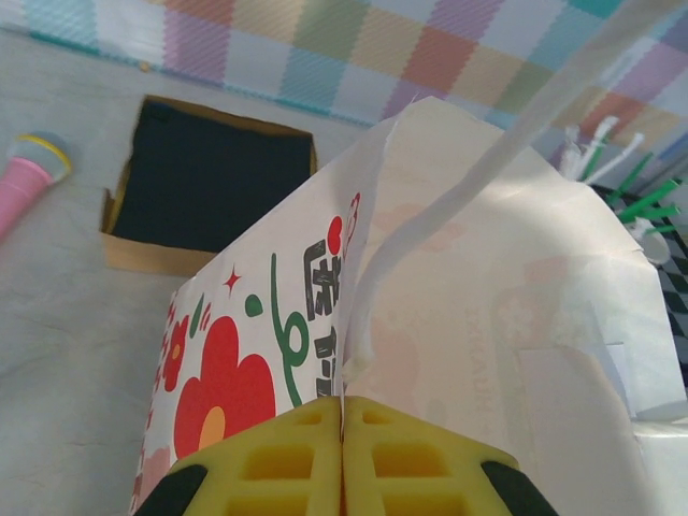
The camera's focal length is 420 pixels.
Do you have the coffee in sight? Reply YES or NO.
NO

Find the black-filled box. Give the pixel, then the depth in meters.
[215, 178], 0.472 m

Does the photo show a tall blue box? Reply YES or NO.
NO

